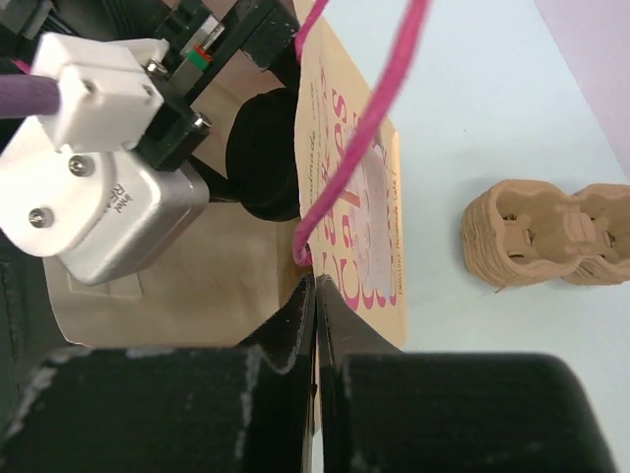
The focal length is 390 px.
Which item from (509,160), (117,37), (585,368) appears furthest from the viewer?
(509,160)

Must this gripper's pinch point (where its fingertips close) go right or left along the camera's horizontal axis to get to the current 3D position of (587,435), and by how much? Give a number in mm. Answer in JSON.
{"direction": "right", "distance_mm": 22}

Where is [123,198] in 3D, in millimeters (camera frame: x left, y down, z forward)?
(51, -11, 100)

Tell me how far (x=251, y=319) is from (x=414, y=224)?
230 millimetres

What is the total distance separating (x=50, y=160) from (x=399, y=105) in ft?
1.59

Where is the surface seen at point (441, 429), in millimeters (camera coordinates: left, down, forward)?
(-10, 15, 30)

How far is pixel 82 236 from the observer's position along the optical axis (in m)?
0.10

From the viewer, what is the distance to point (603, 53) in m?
0.56

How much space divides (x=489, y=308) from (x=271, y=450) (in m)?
0.47

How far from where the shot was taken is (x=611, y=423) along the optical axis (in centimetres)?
45.1

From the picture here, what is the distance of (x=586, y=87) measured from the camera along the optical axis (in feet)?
1.94

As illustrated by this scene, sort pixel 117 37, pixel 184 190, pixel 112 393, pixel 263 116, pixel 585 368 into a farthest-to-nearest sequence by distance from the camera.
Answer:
1. pixel 585 368
2. pixel 263 116
3. pixel 117 37
4. pixel 184 190
5. pixel 112 393

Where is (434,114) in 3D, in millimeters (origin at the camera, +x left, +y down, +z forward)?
(-158, -171, 527)

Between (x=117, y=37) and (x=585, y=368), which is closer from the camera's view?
(x=117, y=37)

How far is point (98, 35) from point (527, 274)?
389 millimetres

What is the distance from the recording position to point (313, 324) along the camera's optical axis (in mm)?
97

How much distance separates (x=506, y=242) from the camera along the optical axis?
43.1 cm

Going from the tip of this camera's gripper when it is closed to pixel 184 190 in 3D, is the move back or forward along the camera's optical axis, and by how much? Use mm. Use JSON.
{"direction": "back", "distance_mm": 38}

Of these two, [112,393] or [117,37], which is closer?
[112,393]

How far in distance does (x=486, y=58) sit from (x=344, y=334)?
620 millimetres

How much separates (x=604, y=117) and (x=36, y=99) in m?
0.72

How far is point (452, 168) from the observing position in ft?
1.67

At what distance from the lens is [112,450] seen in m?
0.03

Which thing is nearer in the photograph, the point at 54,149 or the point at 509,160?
the point at 54,149

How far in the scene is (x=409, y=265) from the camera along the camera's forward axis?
0.46 m

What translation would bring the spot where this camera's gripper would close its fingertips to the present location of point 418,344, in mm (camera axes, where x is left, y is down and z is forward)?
(-113, 102, 283)

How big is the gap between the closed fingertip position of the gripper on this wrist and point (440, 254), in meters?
0.35
